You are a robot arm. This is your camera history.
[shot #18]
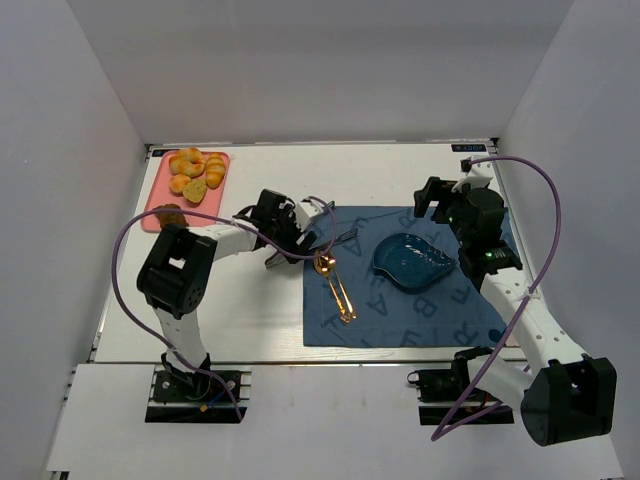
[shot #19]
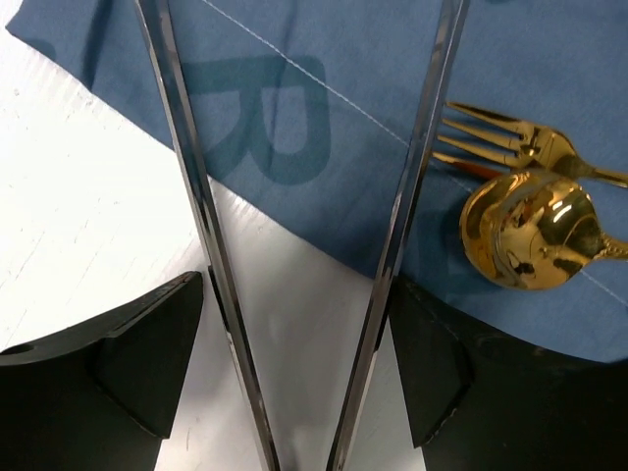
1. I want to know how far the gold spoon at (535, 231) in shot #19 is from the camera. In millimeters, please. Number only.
119
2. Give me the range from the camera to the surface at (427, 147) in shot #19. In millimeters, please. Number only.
140
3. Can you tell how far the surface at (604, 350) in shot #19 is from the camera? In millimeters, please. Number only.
153
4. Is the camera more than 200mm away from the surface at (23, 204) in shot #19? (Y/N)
N
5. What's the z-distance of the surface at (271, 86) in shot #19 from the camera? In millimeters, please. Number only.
137
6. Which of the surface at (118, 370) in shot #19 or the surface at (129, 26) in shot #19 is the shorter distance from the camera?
surface at (118, 370) in shot #19
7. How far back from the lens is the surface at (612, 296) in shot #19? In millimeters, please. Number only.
149
